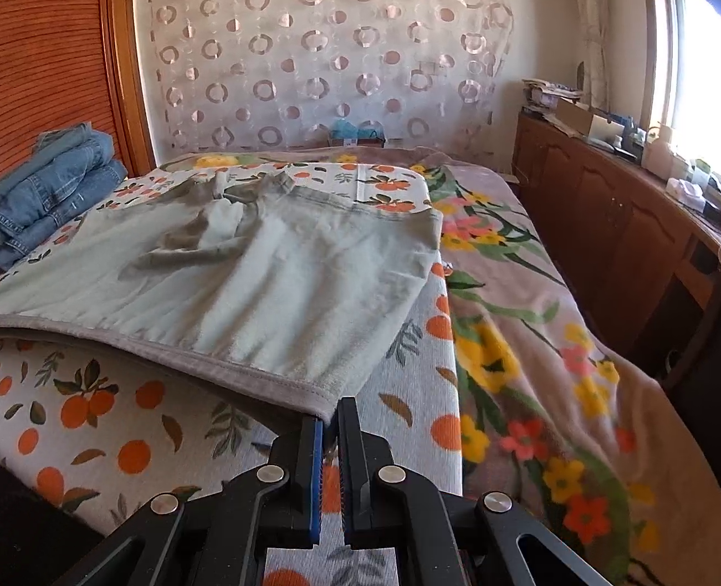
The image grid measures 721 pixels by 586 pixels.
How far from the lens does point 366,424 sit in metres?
0.167

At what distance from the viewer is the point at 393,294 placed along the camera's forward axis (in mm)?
226

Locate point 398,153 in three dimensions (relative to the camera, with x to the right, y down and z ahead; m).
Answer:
(0.167, -0.594, 1.374)

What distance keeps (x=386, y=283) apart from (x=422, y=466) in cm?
12.6

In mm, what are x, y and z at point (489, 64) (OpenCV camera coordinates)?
(800, -1386, 1629)

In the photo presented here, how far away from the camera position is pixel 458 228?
2.951 ft

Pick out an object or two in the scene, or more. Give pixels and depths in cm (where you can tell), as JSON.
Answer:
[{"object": "wooden headboard", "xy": [32, 71]}, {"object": "wooden cabinet", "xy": [619, 203]}, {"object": "flowered blanket", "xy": [553, 342], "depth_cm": 55.3}]

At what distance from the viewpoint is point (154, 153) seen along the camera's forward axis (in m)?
2.025

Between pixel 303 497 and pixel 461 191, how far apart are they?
118.7cm

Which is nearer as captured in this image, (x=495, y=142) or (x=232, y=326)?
(x=232, y=326)

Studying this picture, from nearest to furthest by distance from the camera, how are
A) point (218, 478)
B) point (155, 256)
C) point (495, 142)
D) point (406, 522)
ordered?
point (406, 522)
point (218, 478)
point (155, 256)
point (495, 142)

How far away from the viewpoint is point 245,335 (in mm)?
179

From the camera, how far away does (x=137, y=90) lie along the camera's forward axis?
65.42 inches

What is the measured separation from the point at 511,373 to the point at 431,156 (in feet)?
3.646

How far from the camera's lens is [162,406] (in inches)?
6.39

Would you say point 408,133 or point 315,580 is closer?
point 315,580

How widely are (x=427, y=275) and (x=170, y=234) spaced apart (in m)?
0.233

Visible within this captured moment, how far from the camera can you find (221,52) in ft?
5.356
